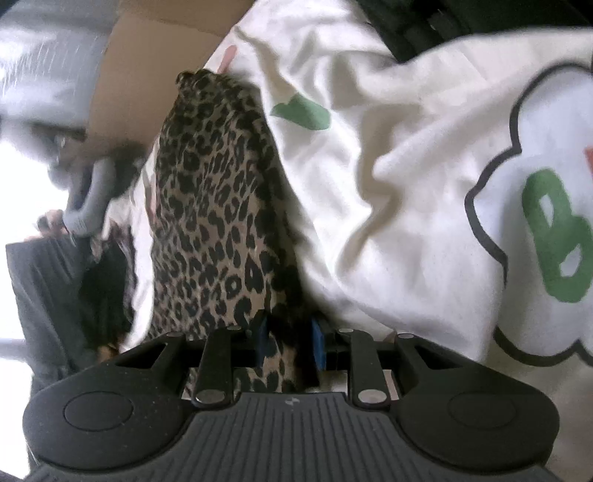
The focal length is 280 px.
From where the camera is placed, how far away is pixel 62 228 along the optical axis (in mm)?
741

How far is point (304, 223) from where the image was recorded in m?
0.16

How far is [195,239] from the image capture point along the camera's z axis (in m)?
0.26

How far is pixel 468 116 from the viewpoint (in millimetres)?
85

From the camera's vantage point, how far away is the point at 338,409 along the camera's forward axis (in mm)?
53

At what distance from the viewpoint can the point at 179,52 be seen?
37.1 cm

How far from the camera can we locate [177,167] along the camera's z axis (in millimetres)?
287

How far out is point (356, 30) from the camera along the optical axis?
0.14m

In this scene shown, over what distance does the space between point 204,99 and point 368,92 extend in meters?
0.23

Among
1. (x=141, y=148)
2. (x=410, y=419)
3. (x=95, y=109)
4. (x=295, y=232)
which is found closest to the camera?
(x=410, y=419)

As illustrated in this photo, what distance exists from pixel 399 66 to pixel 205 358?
0.542ft

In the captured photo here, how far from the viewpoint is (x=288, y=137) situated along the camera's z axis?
16.9 centimetres

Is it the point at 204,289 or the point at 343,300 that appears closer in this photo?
the point at 343,300

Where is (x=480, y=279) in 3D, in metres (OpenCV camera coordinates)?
(0.063, 0.009, 0.078)

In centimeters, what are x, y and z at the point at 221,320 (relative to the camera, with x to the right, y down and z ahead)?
(-5.8, 5.3, 20.4)

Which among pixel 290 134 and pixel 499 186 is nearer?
pixel 499 186

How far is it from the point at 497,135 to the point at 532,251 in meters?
0.05

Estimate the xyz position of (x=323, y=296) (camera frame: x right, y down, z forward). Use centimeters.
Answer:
(1.5, 2.3, 14.5)

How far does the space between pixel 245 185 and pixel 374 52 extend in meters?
0.13

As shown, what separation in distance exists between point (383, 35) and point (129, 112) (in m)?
0.67

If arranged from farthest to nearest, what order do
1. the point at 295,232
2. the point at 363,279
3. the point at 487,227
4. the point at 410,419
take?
1. the point at 295,232
2. the point at 363,279
3. the point at 487,227
4. the point at 410,419

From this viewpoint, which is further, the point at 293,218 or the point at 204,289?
the point at 204,289

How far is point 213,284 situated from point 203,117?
7.98 inches
